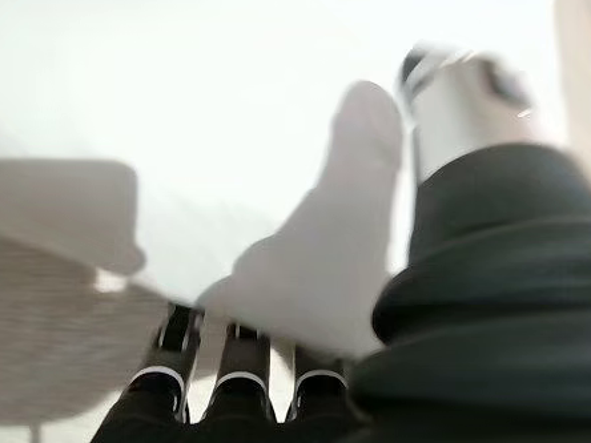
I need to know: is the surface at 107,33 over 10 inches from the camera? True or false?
false
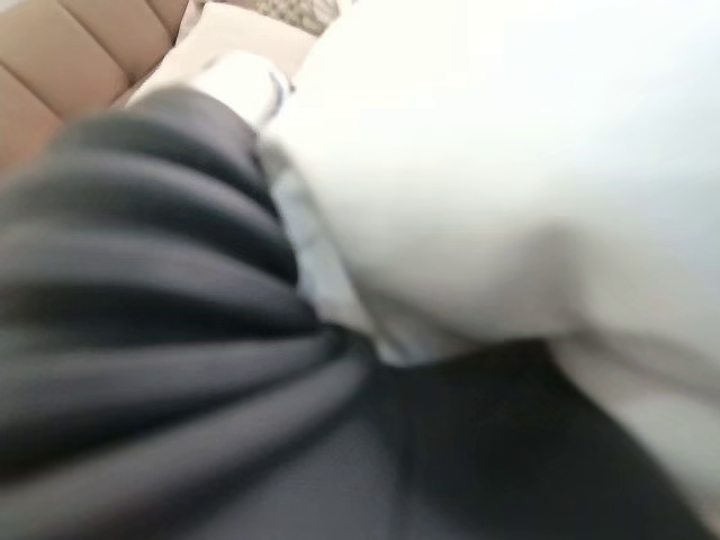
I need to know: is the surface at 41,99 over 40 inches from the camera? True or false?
false
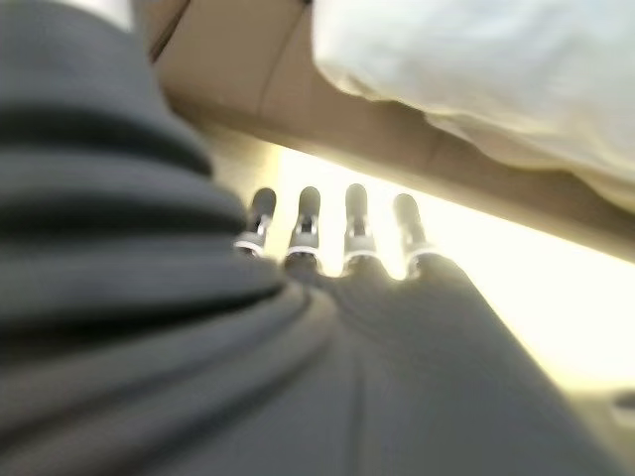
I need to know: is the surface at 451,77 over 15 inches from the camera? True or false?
false
